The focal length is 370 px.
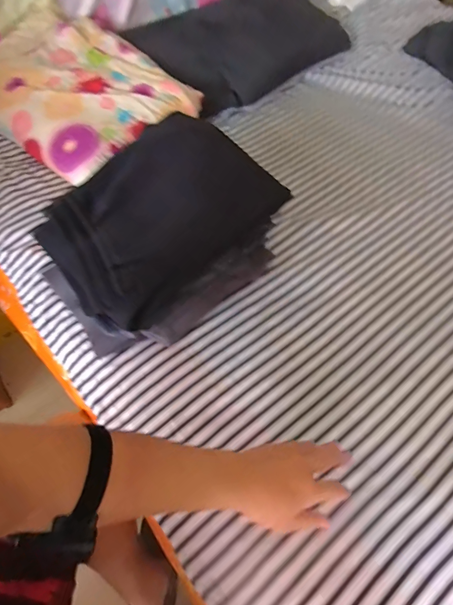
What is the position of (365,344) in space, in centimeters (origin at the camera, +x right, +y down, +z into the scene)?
(23.3, 7.1, 62.7)

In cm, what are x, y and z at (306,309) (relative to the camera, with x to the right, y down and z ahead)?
(14.4, 1.2, 66.5)

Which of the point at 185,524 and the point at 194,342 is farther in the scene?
the point at 194,342

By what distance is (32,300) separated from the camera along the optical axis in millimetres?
645

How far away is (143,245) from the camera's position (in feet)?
1.68

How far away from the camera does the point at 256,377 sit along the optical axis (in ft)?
1.92

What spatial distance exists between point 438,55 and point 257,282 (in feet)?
2.85

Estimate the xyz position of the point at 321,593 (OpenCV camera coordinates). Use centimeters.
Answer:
(11.2, 34.3, 45.0)

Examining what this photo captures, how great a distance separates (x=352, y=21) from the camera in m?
1.09

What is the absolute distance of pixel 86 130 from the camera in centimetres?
72.1

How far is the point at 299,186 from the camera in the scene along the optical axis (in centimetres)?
82.9

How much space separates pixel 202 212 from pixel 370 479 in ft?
1.45

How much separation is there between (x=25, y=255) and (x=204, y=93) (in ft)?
1.85

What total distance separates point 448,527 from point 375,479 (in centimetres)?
9.6

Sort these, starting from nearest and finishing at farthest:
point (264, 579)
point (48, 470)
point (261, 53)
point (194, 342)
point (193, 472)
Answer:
point (48, 470) → point (193, 472) → point (264, 579) → point (194, 342) → point (261, 53)

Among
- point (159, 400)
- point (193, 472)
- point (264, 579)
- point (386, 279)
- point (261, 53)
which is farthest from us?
point (261, 53)

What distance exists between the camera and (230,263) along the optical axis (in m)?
0.63

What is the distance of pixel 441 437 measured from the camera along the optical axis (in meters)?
0.54

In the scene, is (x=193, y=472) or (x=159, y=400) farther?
(x=159, y=400)

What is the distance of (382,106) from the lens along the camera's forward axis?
3.124 ft

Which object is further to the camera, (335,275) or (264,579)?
(335,275)

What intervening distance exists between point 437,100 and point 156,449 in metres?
1.07

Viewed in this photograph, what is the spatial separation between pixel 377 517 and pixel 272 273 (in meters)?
0.41
